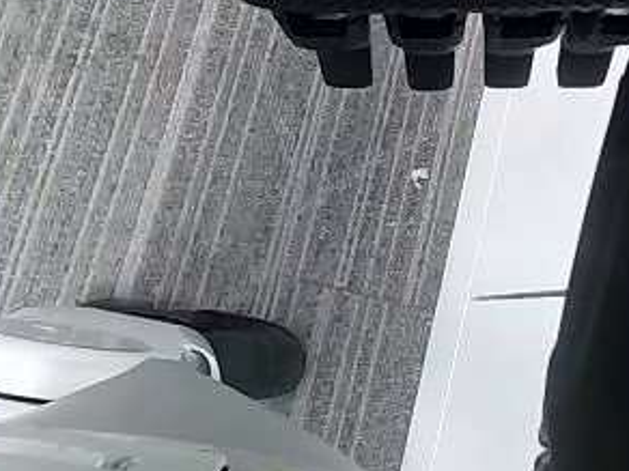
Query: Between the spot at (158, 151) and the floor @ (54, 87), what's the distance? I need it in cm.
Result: That's roughly 10.1 centimeters.
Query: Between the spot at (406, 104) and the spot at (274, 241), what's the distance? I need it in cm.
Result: That's roughly 19.0 centimeters.
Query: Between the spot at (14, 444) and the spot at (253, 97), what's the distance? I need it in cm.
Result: That's roughly 57.4 centimeters.
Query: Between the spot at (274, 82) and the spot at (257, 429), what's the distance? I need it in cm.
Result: That's roughly 51.6 centimeters.
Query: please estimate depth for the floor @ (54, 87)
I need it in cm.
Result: Its depth is about 62.0 centimeters.
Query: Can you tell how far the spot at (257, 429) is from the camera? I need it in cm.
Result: About 15.8 centimeters from the camera.
